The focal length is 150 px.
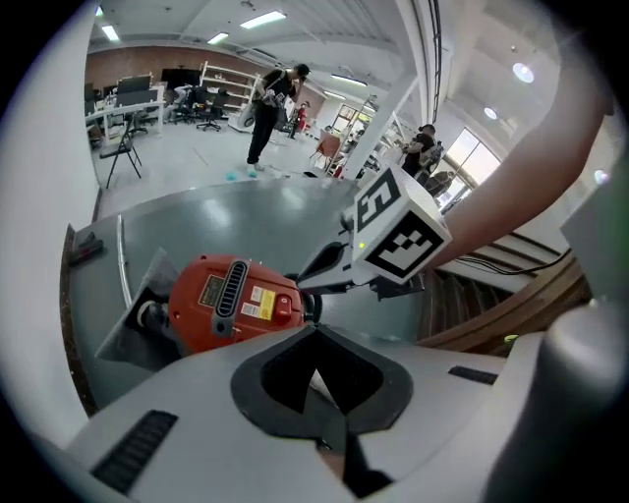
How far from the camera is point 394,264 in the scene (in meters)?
0.119

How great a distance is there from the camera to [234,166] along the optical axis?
1.947 meters

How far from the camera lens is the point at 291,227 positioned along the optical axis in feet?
3.478

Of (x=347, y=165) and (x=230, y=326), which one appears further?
(x=347, y=165)

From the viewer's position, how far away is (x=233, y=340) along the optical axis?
201mm

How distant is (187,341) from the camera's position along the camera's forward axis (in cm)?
17.4

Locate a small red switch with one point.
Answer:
(282, 307)

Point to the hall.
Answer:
[270, 108]

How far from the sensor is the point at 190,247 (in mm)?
646

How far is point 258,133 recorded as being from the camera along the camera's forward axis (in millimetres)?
1826

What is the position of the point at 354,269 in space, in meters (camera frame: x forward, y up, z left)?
(0.159, -0.018, -0.044)

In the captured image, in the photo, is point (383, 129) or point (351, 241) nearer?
point (351, 241)

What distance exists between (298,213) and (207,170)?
64.05 inches

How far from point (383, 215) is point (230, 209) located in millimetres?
1069

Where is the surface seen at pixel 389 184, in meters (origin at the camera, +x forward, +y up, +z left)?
(0.112, 0.059, -0.064)

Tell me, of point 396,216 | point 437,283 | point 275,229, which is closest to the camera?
point 396,216

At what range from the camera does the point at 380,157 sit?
133.29 inches

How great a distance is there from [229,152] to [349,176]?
2.412m

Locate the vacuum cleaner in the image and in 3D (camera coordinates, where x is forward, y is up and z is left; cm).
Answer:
(232, 299), at (21.7, -7.5, 13.3)

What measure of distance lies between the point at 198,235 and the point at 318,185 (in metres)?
1.570
